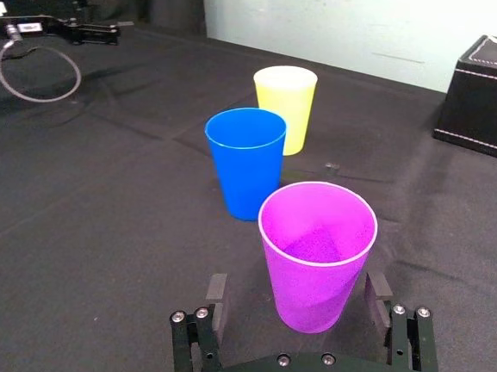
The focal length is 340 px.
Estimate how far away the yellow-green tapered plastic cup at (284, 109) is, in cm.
34.6
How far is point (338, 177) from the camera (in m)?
0.347
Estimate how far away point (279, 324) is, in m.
0.221
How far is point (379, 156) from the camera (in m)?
0.378
